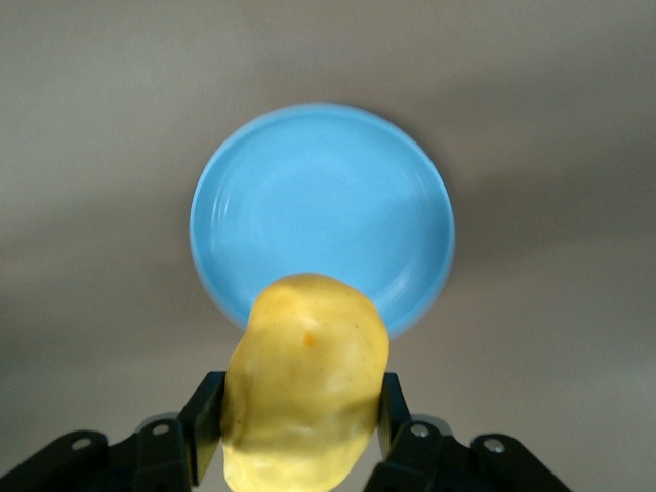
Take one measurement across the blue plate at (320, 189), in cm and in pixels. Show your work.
True span ≈ 19.6 cm
Edge pixels: (192, 209), (454, 226)
Apparent span = √((454 - 192)² + (226 - 209)²) = 263 px
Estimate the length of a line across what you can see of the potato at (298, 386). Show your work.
True span ≈ 5.4 cm
Edge pixels: (227, 374), (378, 400)
Apparent span = √((378 - 227)² + (400 - 374)²) = 153 px
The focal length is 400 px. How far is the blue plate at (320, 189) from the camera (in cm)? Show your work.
Distance = focal length · true span / apparent span = 400 · 19.6 / 263 = 29.8 cm
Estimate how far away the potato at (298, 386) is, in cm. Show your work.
Distance = focal length · true span / apparent span = 400 · 5.4 / 153 = 14.1 cm
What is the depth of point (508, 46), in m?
0.26
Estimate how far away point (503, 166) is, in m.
0.29
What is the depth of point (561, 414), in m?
0.38
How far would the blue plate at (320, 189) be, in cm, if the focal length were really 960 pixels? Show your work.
Distance = focal length · true span / apparent span = 960 · 19.6 / 263 = 71.5 cm
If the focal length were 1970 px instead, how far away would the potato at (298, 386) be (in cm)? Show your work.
Distance = focal length · true span / apparent span = 1970 · 5.4 / 153 = 69.5 cm
